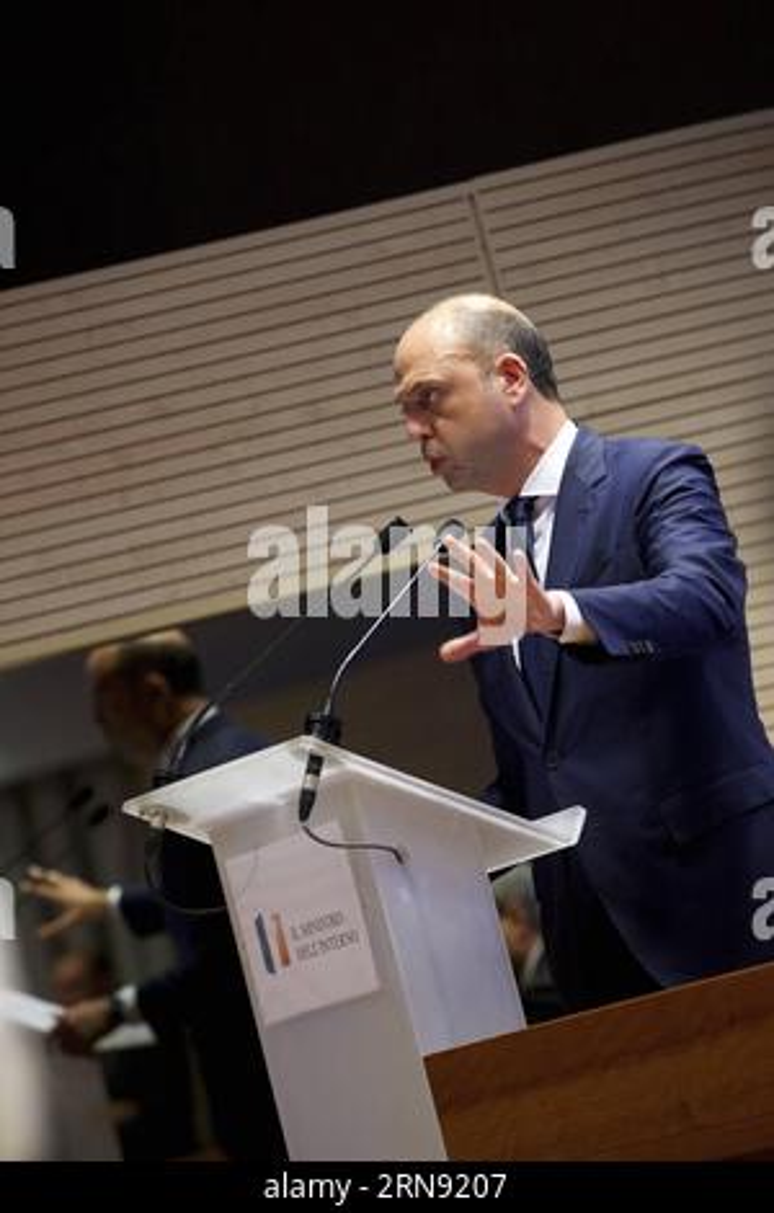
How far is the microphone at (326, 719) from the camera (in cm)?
570.3
